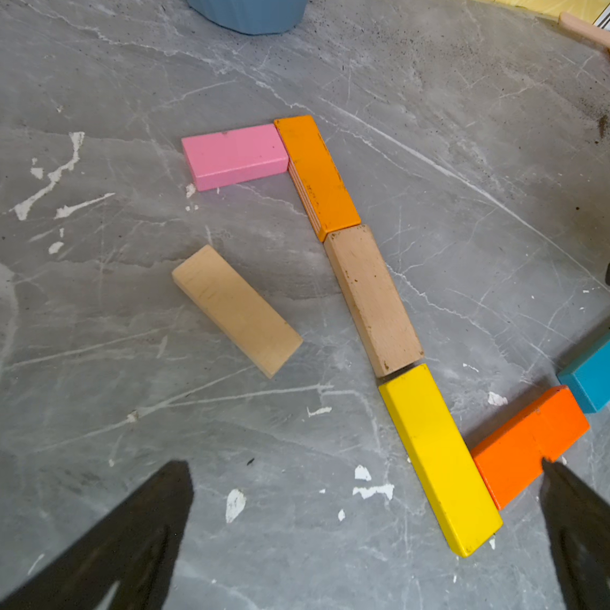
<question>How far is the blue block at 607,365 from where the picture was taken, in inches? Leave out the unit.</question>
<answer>10.1</answer>
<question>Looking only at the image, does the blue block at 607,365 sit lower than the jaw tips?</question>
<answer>no</answer>
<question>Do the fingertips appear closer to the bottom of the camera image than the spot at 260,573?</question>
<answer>no</answer>
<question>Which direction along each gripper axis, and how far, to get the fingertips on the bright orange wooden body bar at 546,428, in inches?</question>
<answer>4.6 to the right, then 3.6 down, then 3.9 forward</answer>
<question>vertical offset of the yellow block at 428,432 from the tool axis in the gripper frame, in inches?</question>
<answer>2.9 down</answer>
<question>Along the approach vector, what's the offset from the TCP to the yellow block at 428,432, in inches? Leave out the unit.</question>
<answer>3.2</answer>
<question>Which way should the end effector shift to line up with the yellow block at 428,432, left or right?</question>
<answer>right</answer>
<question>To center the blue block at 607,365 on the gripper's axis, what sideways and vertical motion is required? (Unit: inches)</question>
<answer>7.0 to the right, then 3.2 down</answer>
